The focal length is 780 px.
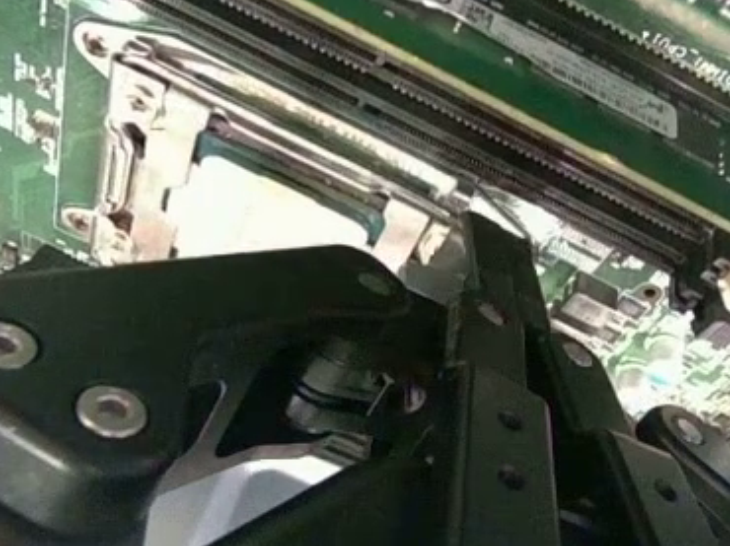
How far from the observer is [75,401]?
0.237 feet

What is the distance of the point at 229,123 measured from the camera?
16.4 centimetres

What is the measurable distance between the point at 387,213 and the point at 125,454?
0.340 ft

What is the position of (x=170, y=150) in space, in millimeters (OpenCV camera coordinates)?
(-41, -26, 171)

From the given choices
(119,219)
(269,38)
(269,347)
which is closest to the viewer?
(269,347)

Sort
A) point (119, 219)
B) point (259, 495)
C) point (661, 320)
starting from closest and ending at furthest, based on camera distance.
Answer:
point (661, 320) → point (119, 219) → point (259, 495)

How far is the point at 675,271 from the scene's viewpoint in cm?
15.3

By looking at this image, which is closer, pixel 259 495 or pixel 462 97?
pixel 462 97

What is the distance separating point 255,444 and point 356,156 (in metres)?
0.077

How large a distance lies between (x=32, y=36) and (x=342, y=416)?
0.111m

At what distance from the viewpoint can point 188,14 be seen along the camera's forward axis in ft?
0.493

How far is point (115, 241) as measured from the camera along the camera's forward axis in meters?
0.199

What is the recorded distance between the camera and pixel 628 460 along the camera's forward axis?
9.2 centimetres

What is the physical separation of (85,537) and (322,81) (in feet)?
0.333

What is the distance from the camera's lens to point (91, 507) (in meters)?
0.069

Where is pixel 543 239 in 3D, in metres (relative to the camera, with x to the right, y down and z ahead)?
(0.038, -0.007, 0.165)

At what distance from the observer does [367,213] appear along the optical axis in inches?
6.75

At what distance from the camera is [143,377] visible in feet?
0.257

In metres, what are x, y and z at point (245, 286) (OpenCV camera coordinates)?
(-0.015, 0.002, 0.102)

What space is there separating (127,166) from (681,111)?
11.8 centimetres

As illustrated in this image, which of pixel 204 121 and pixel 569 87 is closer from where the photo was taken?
pixel 569 87

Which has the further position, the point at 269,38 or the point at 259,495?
the point at 259,495
